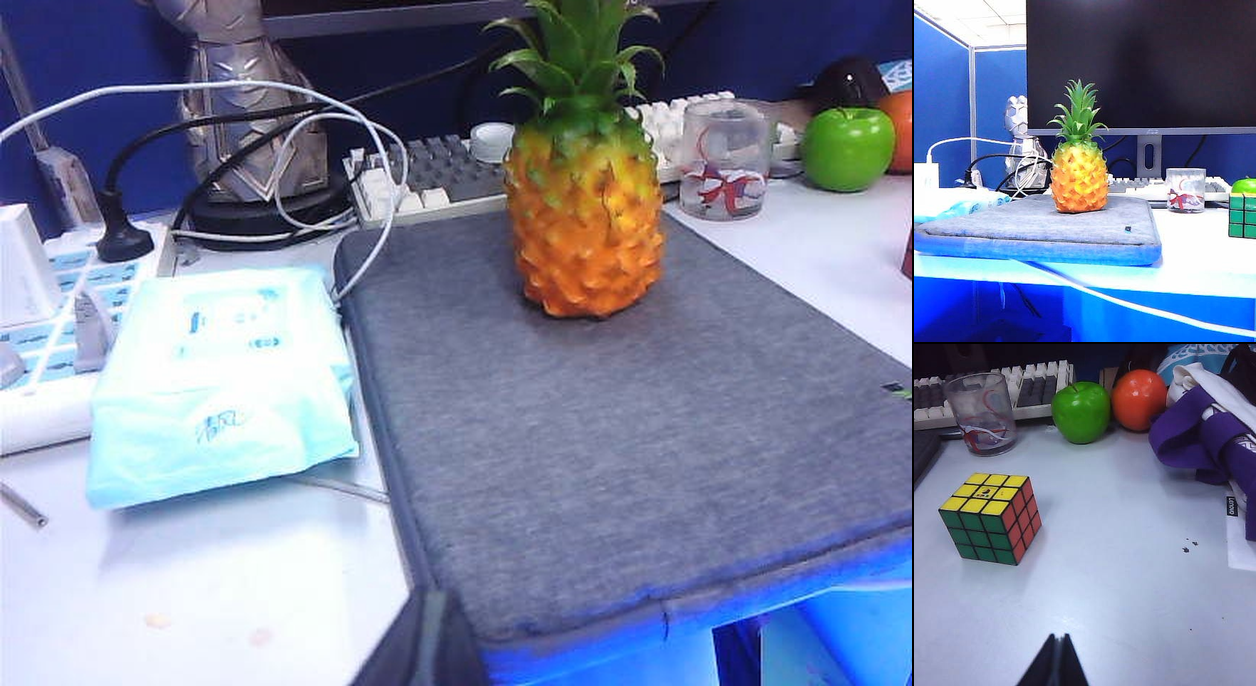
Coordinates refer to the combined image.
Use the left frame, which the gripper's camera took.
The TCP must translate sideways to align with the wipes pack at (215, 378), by 13.2 centimetres to the left.
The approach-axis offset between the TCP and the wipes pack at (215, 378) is 21.5 centimetres.
